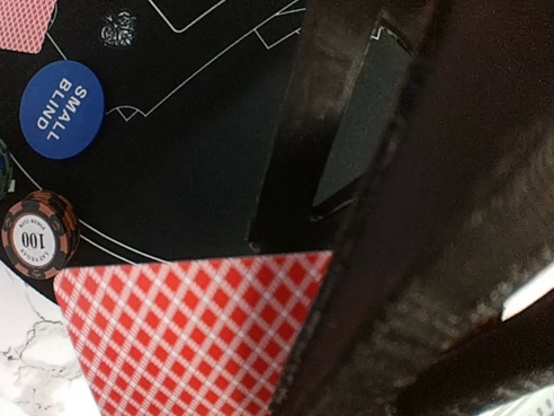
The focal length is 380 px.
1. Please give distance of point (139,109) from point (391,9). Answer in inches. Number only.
5.3
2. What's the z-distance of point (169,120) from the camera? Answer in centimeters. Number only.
17.2
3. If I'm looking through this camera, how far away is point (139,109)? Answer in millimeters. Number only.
169
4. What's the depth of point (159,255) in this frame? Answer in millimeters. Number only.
184
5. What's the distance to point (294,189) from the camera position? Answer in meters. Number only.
0.085
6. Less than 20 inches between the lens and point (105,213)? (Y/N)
Y.
